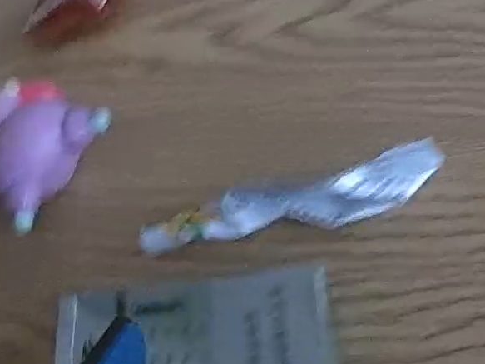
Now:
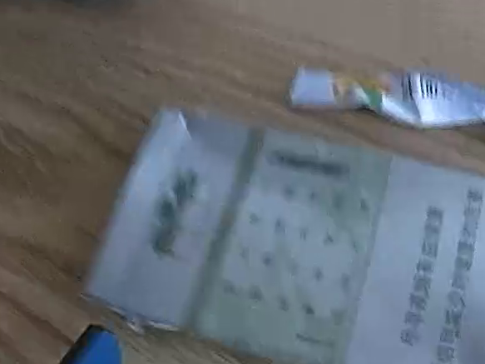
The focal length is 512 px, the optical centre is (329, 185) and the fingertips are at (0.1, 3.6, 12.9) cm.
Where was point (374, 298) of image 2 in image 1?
out of view
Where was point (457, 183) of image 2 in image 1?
[262, 285]
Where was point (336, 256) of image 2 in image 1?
out of view
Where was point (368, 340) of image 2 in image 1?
out of view
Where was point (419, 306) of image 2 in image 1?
out of view
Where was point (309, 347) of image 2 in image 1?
out of view
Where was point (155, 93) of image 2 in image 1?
[61, 283]
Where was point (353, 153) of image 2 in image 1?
[185, 288]
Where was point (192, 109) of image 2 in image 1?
[80, 290]
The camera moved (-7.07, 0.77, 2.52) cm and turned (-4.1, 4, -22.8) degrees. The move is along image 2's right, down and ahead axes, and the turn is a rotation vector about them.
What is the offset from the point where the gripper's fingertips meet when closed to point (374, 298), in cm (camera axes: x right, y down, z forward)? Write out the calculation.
Match in image 1: out of view, so can't triangulate
Depth ≈ 11.6 cm
Right of the camera = (x - centre x) × depth / focal length = (374 - 329) × 11.6 / 512 = 1.0 cm
Down from the camera = (y - centre y) × depth / focal length = (298 - 185) × 11.6 / 512 = 2.6 cm
Offset = (right, down, depth) - fingertips = (1.0, 2.6, 11.6) - (0.1, 3.6, 12.9) = (0.9, -1.0, -1.3) cm
Between the fingers? maybe
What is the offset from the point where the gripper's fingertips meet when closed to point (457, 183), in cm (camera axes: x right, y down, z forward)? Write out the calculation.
Match in image 1: (262, 285)
Lens distortion: small
Corrected for the turn = (262, 285) rotated by (4.1, -4, 22.8) degrees = (200, 209)
Shift in x = 200 - 457 = -257 px
Pixels from centre = 200 - 329 = -129 px
Depth = (focal length × move right - pixels from centre × move ahead) / shift = (512 × (-7.07) - (-129) × 2.52) / (-257) = (-3619.84 - (-325.08)) / (-257) = -3294.76 / (-257) = 12.8 cm
Right of the camera = (x - centre x) × depth / focal length = (457 - 329) × 12.8 / 512 = 3.2 cm
Down from the camera = (y - centre y) × depth / focal length = (183 - 185) × 12.8 / 512 = -0.1 cm
Offset = (right, down, depth) - fingertips = (3.2, -0.1, 12.8) - (0.1, 3.6, 12.9) = (3.1, -3.7, -0.1) cm
Between the fingers? no
